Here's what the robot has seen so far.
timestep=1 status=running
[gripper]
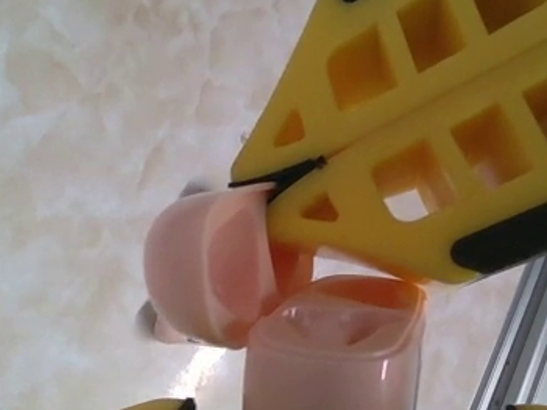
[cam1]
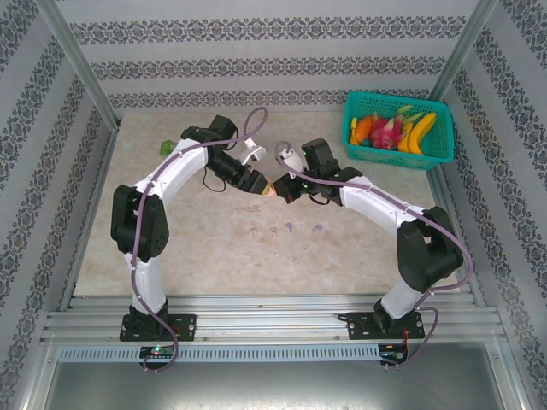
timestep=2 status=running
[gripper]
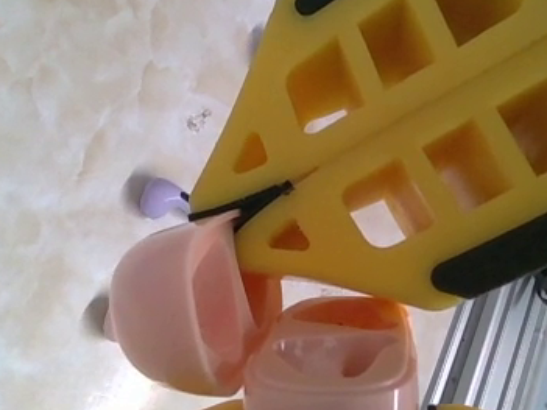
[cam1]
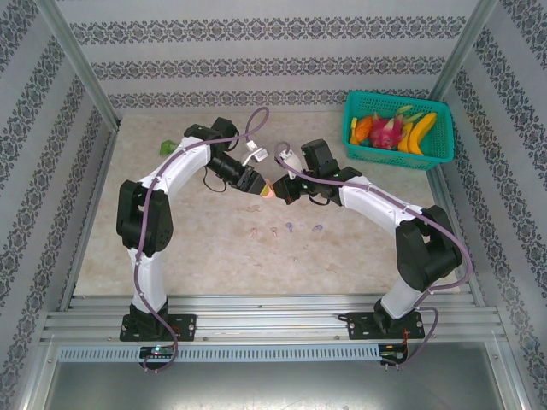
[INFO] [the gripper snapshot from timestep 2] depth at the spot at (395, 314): 85 mm
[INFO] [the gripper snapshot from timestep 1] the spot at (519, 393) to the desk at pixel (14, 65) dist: 344 mm
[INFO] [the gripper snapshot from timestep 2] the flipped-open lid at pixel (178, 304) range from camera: 78 mm
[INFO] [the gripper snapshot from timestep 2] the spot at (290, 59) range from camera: 88 mm
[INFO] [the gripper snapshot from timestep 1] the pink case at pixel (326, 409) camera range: 75 mm
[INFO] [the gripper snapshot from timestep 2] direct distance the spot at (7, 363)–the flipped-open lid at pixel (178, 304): 166 mm
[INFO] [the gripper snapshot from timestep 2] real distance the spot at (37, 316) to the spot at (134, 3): 127 mm
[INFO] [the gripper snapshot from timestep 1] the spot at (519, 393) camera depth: 385 mm
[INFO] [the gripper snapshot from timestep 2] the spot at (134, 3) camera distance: 255 mm
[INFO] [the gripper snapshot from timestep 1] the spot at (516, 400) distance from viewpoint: 382 mm
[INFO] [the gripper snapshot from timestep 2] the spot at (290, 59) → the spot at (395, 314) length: 39 mm
